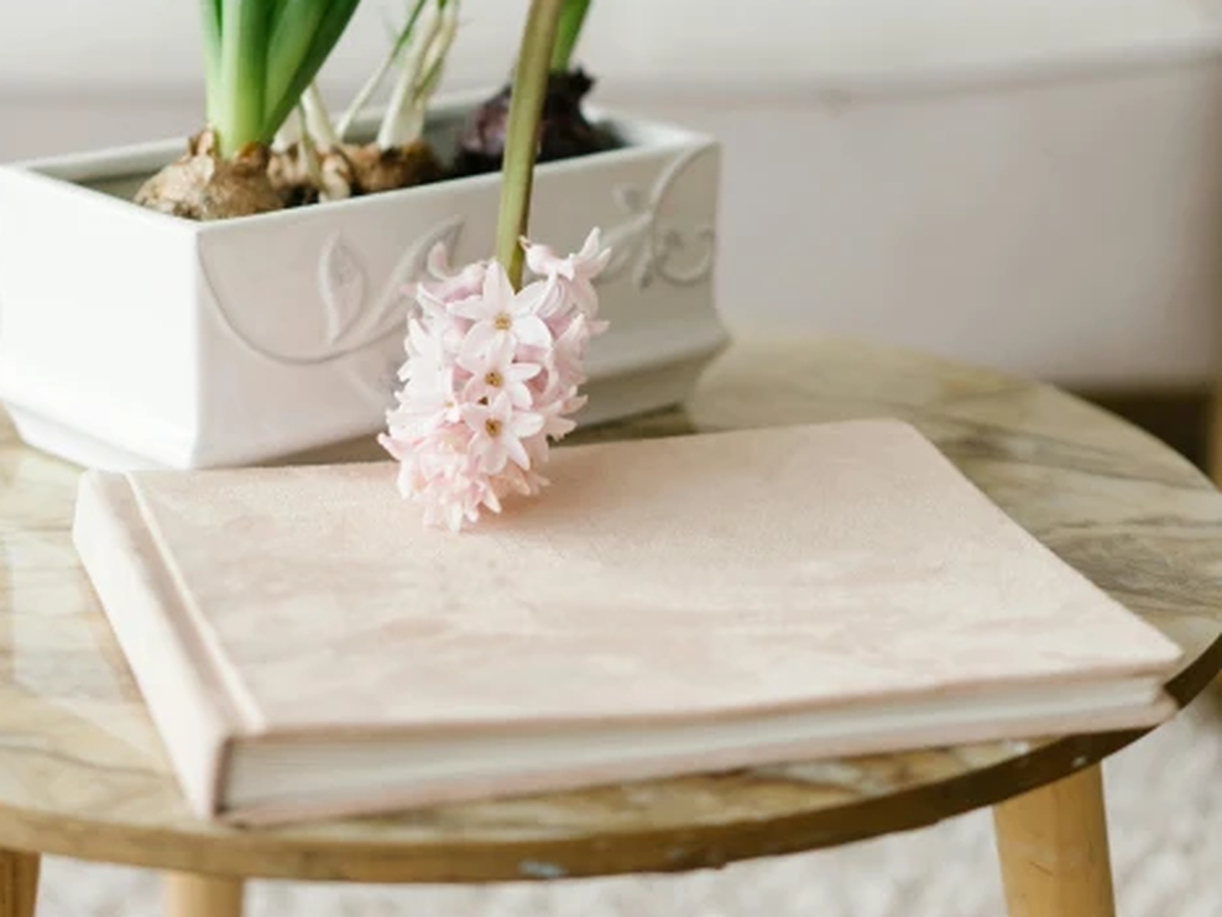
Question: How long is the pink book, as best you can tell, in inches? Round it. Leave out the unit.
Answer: 12

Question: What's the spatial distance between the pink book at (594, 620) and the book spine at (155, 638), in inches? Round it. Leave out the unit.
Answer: 5

